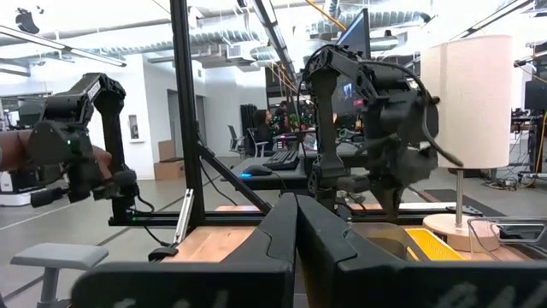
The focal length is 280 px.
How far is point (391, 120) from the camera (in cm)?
42.6
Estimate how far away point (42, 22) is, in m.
4.094
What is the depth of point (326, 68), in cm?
63.4
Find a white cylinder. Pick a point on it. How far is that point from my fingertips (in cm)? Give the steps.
Where the fingertips would meet: at (298, 202), depth ≈ 10.9 cm
White cylinder: at (466, 69), depth ≈ 50.4 cm
Forward = object depth - fingertip depth = 50.4 - 10.9 = 39.5 cm
Right of the fingertips ≈ 34.8 cm
Down from the fingertips ≈ -17.6 cm
Distance = √(forward² + right² + down²) = √(39.5² + 34.8² + (-17.6)²) = 55.5 cm
